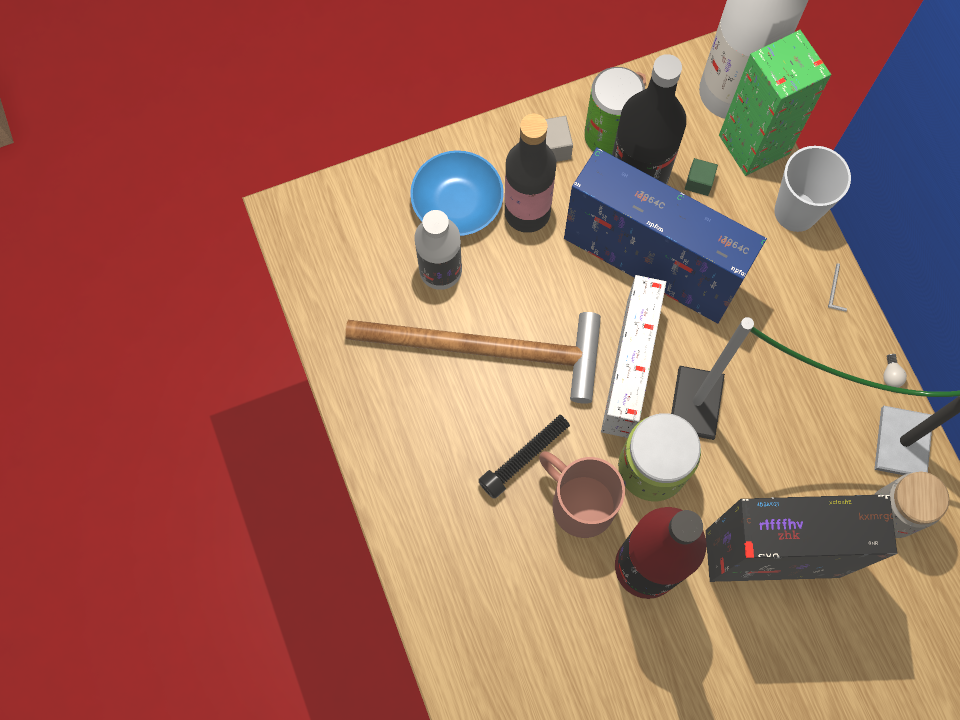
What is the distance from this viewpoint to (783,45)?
4.550ft

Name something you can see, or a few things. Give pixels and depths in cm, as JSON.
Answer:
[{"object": "box", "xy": [773, 102], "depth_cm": 138.9}, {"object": "bottle", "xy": [653, 123], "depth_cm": 134.0}]

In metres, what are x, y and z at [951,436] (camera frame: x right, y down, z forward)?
(0.879, 0.143, 2.237)

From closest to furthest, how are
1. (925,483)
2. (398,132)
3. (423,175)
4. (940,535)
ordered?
(925,483) → (940,535) → (423,175) → (398,132)

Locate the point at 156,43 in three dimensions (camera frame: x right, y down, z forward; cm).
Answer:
(-71.0, -69.5, 263.6)

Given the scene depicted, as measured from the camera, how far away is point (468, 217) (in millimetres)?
1542

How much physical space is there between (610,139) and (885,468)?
525 millimetres

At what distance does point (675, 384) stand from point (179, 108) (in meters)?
1.533

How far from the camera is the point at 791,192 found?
1.438m

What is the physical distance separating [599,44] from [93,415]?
1.327 meters

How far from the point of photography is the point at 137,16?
104.55 inches

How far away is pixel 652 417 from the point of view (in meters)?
1.349

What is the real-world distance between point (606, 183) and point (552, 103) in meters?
0.253

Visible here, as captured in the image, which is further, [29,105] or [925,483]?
[29,105]

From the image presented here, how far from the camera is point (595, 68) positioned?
8.561 feet

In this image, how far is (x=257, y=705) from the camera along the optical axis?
7.309 ft

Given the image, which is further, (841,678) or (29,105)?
(29,105)

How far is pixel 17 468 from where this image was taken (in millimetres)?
2362
